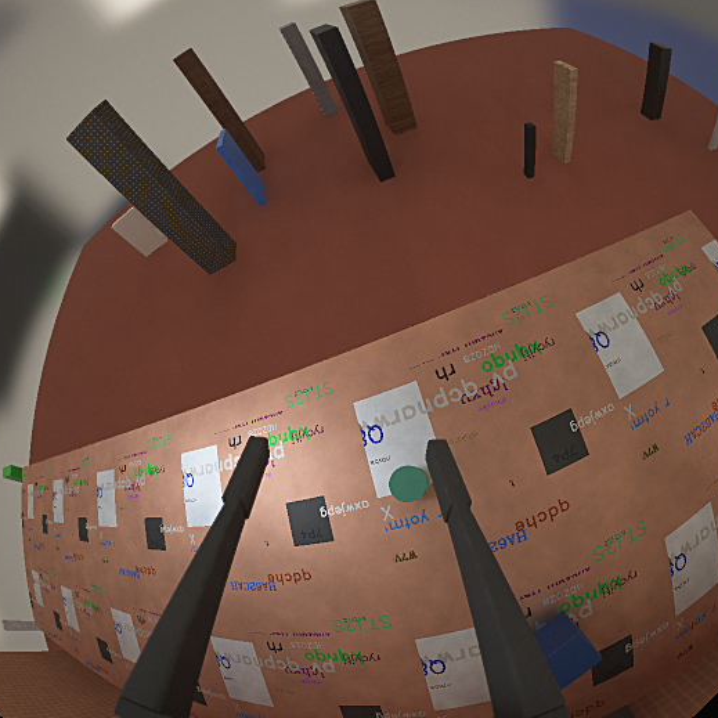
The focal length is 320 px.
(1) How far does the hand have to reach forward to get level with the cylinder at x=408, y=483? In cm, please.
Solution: approximately 10.7 centimeters
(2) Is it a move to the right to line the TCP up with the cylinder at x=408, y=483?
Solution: yes
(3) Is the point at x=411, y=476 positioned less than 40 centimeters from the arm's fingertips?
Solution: yes
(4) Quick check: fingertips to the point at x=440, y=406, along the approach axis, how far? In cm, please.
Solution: approximately 17.9 centimeters
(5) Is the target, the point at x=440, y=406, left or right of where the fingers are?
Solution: right
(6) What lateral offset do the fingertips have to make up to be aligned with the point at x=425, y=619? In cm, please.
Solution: 8.0 centimeters to the right
